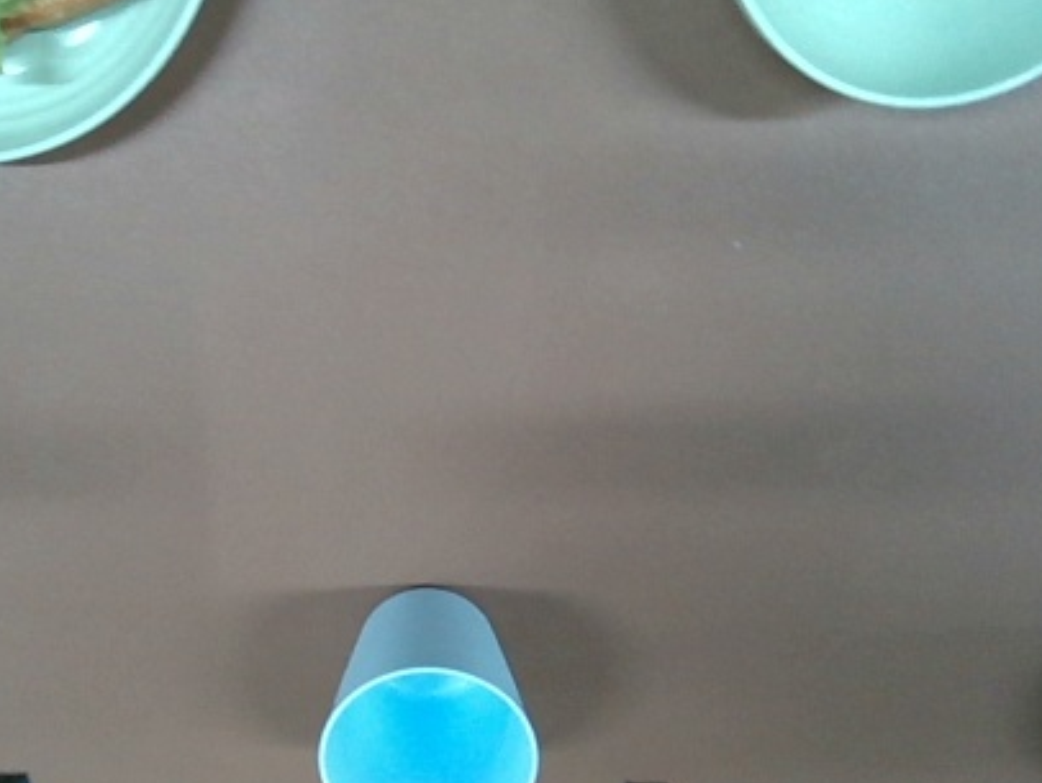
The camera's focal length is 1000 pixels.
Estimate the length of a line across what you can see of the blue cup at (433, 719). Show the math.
Real size ≈ 7.6 cm
Endpoints: (318, 764), (514, 688)
Apparent size = √((514 − 318)² + (764 − 688)²) = 210 px
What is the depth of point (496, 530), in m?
0.409
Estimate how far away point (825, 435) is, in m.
0.390
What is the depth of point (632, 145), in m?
0.357
